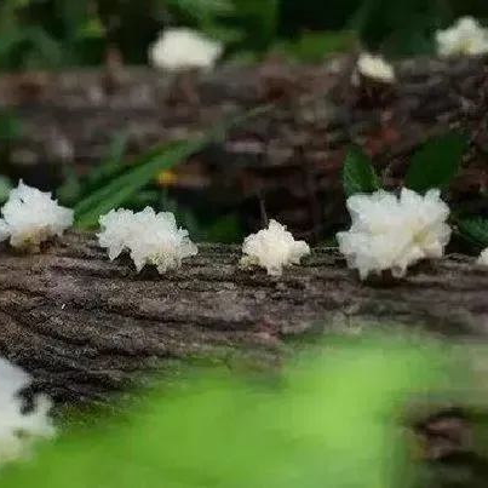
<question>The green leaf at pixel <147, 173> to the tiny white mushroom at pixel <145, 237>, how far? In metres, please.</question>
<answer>0.112 m</answer>
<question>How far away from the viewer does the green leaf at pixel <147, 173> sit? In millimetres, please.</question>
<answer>794 mm</answer>
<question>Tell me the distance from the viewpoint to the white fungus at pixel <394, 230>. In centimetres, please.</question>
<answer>62.7 cm</answer>
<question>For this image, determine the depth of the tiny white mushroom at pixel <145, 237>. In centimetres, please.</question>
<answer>68.7 cm</answer>
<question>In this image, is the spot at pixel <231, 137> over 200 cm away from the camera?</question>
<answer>No</answer>
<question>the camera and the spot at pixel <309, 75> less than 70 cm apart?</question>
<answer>No</answer>
